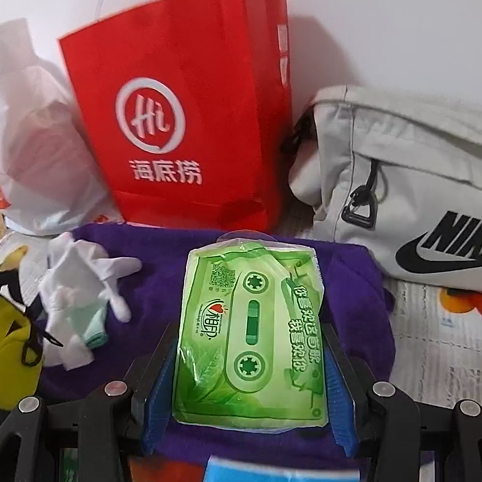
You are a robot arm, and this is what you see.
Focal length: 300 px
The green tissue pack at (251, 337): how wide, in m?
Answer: 0.050 metres
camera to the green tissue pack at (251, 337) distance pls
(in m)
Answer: 0.100 metres
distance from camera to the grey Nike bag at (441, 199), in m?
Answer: 0.223 metres
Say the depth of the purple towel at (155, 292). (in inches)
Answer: 12.2 inches
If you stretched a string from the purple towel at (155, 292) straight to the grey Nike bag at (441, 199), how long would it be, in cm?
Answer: 29.4 centimetres
